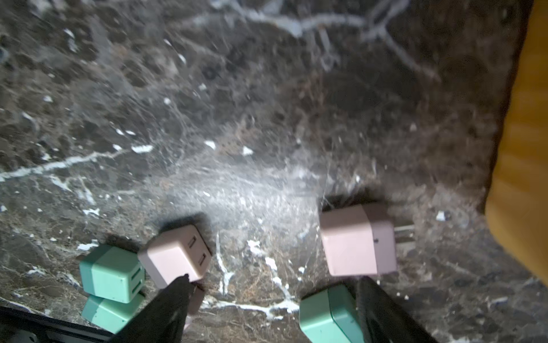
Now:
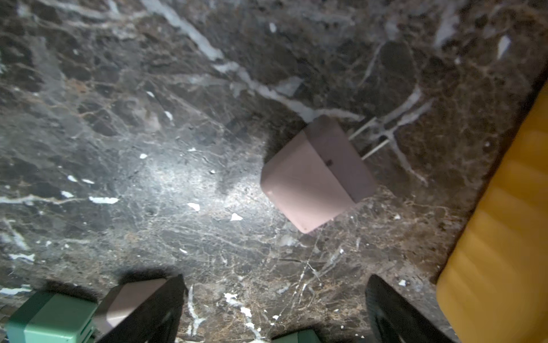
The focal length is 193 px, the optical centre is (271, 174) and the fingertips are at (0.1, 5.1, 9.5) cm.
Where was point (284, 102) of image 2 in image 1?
[272, 21]
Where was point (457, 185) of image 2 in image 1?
[478, 74]
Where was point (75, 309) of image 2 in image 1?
[127, 257]
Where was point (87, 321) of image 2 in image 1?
[136, 268]
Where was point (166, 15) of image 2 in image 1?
out of view
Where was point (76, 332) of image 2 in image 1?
[127, 274]
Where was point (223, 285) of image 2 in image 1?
[245, 231]
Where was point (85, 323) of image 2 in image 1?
[134, 269]
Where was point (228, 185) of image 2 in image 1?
[235, 117]
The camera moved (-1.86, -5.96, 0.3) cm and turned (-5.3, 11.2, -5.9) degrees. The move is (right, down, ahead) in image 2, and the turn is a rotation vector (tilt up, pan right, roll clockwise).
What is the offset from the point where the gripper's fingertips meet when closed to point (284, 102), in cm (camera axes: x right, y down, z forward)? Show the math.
In image 1: (272, 21)
Lens distortion: small
Without the rotation = (272, 21) rotated by (5.3, -11.2, 5.9) degrees = (251, -13)
Parallax in y = -13 - 102 = -115 px
Pixels from centre = -13 - 174 = -187 px
Depth = (focal length * move down - pixels from centre * move ahead) / parallax = (193 * (-5.96) - (-187) * 0.3) / (-115) = (-1150.28 - (-56.1)) / (-115) = -1094.18 / (-115) = 9.5 cm
Right of the camera ~ 0.6 cm
Down from the camera ~ -3.3 cm
From the fingertips = (right, down, depth) - fingertips = (0.6, -3.3, 9.5) - (0.1, 5.1, 9.5) = (0.5, -8.4, 0.0) cm
Would closing now pinch that exact spot? no
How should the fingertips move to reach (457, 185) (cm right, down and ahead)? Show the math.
In image 1: (478, 74)
Lens distortion: small
Without the rotation = (478, 74) rotated by (5.3, -11.2, 5.9) degrees = (425, 87)
Parallax in y = 87 - 185 = -98 px
Pixels from centre = 87 - 174 = -87 px
Depth = (focal length * move down - pixels from centre * move ahead) / parallax = (193 * (-5.96) - (-87) * 0.3) / (-98) = (-1150.28 - (-26.1)) / (-98) = -1124.18 / (-98) = 11.5 cm
Right of the camera = (x - centre x) * depth / focal length = (457 - 271) * 11.5 / 193 = 11.1 cm
Down from the camera = (y - centre y) * depth / focal length = (185 - 174) * 11.5 / 193 = 0.7 cm
From the fingertips = (right, down, depth) - fingertips = (11.1, 0.7, 11.5) - (0.1, 5.1, 9.5) = (11.0, -4.4, 2.0) cm
Would closing now pinch that exact spot? no
